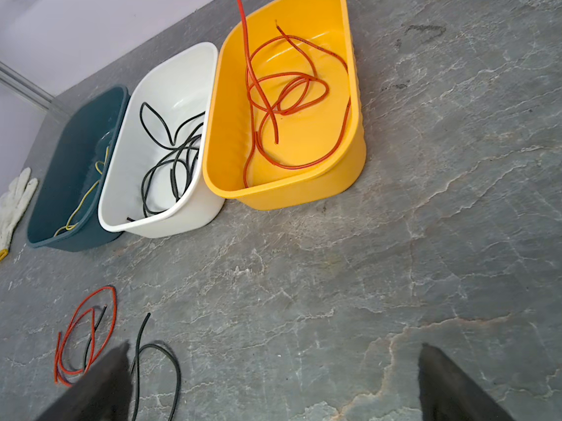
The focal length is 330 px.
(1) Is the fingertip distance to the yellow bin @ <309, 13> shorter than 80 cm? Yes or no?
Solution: yes
